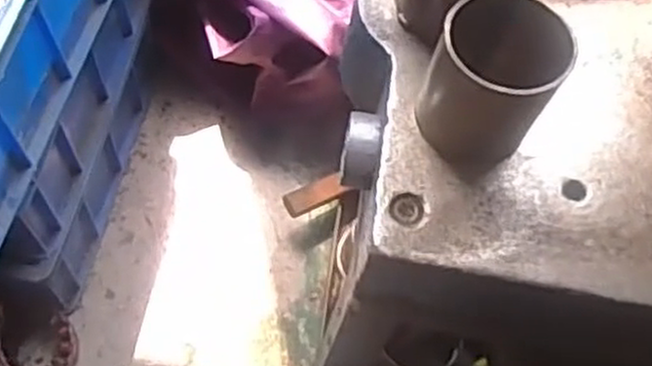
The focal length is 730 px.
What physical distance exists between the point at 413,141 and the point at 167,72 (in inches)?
22.39

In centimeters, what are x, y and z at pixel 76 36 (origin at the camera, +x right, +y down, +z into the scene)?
(-23.3, -13.6, 64.6)

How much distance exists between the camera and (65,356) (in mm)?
791

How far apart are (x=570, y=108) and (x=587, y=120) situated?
1.2 centimetres

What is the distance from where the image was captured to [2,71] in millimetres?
510

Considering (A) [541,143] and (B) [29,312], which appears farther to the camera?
(B) [29,312]

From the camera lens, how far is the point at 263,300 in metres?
0.87

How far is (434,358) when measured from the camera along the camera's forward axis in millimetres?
823

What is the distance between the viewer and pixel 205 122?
957 millimetres

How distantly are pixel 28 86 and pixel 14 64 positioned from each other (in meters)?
0.04

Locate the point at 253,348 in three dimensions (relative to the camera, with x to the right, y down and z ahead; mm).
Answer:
(-86, 188, 851)

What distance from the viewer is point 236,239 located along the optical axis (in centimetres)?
90.1

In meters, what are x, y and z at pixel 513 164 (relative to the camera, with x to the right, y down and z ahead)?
(0.113, -0.013, 0.475)

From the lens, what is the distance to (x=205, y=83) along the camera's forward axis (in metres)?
0.97

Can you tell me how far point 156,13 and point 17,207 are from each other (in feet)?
1.35

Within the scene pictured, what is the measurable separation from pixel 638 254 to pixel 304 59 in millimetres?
446

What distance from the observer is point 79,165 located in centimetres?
74.4

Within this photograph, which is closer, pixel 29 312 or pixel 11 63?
pixel 11 63

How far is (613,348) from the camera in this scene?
0.78m

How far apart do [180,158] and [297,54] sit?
232 mm
